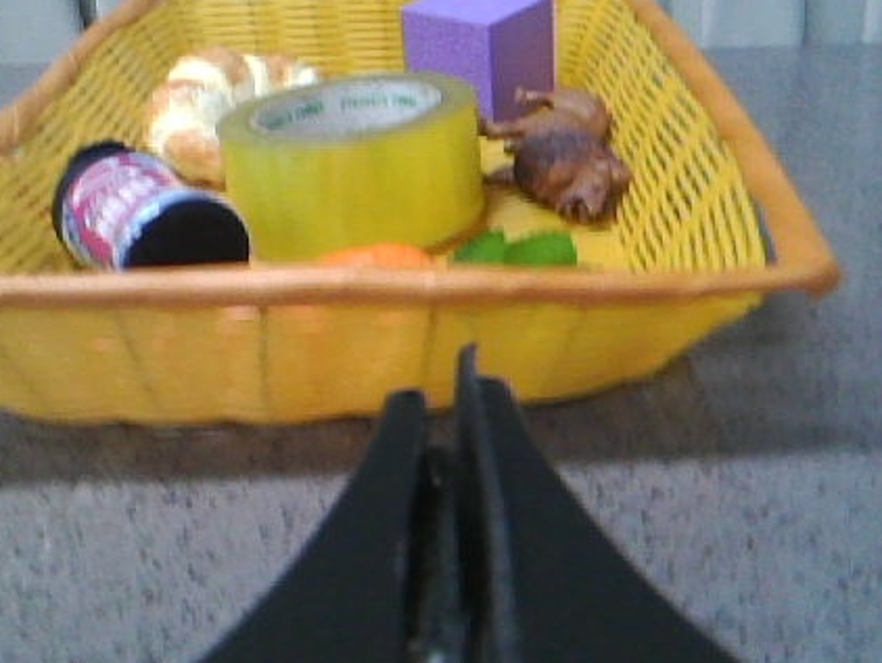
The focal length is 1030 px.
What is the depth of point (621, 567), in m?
0.076
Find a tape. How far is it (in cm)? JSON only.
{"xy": [350, 157], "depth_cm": 39.2}
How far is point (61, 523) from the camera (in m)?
0.282
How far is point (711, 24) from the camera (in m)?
0.744
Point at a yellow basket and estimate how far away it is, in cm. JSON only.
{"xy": [289, 344], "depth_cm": 27.9}
